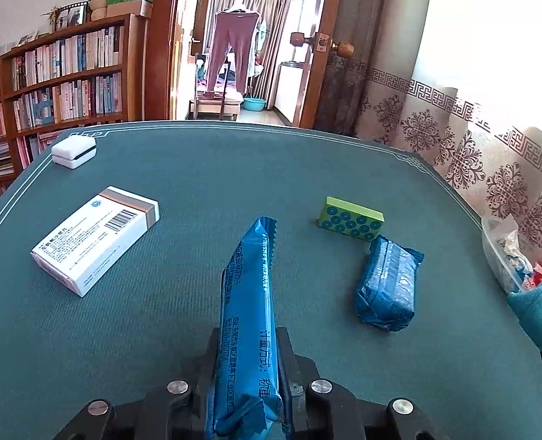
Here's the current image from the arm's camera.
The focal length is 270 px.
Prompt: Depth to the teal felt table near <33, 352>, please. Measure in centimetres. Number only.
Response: 10.7

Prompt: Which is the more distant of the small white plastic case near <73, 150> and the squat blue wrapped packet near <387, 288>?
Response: small white plastic case

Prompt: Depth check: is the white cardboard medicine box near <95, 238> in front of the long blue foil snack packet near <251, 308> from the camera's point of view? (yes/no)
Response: no

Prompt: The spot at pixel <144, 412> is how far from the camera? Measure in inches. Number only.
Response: 2.1

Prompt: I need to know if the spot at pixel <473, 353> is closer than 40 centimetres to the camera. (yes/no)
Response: yes

